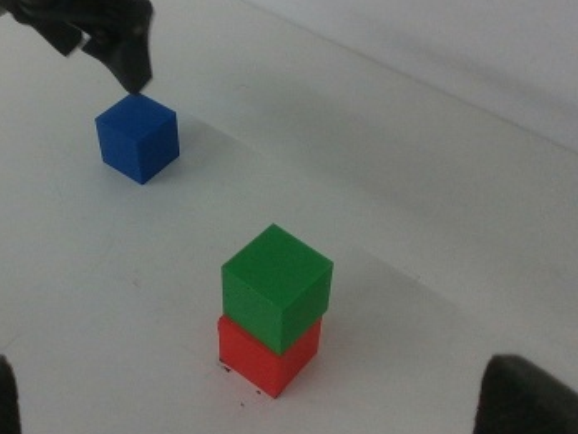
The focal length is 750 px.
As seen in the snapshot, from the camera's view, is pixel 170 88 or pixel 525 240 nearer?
pixel 525 240

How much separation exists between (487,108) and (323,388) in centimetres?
33.7

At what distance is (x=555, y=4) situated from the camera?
0.630 metres

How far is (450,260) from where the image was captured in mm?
614

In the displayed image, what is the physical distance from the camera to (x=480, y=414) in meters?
0.119

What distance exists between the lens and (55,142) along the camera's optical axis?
0.674 meters

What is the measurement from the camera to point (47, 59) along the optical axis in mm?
752

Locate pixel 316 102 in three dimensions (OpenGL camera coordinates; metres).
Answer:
(0.026, 0.110, -0.727)

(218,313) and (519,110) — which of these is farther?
(519,110)

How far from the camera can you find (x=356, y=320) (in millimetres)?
566

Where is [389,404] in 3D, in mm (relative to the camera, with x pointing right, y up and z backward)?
(67, -127, -523)

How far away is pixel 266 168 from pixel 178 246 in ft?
0.376

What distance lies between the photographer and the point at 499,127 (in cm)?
71.8

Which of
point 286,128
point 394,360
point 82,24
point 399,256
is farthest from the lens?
point 286,128

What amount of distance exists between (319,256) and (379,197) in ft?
0.643

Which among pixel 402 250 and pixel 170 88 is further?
pixel 170 88

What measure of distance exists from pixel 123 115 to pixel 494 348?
0.344 metres

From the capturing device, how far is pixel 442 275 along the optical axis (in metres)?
0.604

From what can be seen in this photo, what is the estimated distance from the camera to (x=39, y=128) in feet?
2.244

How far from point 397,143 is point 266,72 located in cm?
15.5

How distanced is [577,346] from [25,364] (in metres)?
0.398

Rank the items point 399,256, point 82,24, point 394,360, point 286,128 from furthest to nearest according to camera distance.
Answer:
point 286,128 > point 399,256 > point 394,360 > point 82,24

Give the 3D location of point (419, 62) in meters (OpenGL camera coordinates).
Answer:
(0.125, 0.149, -0.744)
